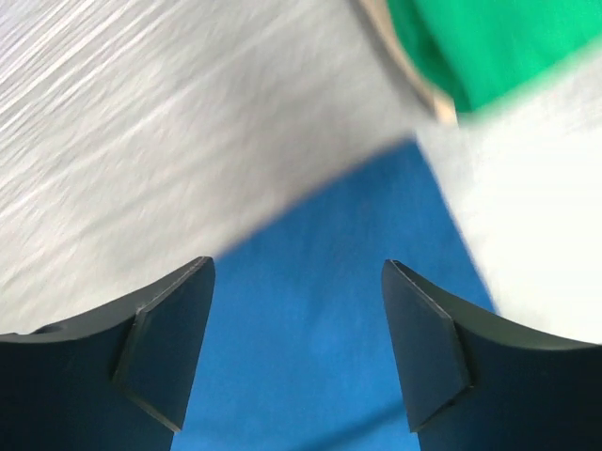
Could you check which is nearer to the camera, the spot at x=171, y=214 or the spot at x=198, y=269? spot at x=198, y=269
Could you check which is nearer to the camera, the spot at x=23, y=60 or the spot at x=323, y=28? spot at x=323, y=28
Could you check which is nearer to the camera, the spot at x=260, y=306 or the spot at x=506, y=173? spot at x=506, y=173
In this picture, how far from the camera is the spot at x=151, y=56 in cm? 18.3
